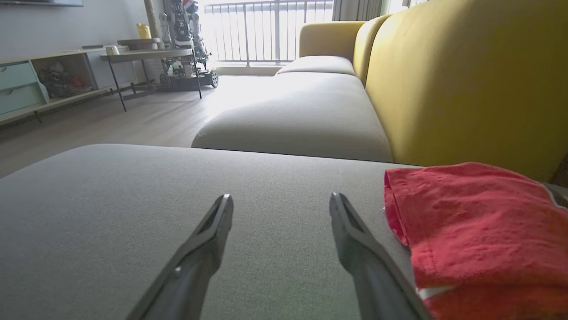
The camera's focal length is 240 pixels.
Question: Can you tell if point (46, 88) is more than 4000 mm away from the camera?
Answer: No.

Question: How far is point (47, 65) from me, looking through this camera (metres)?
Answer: Roughly 2.091 m.

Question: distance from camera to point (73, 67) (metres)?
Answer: I'd say 2.232 m.

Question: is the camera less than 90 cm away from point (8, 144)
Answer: No.

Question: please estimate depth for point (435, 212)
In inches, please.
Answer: Around 9.5 in.

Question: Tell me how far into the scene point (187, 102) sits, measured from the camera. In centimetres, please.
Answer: It's about 253.9 cm away.

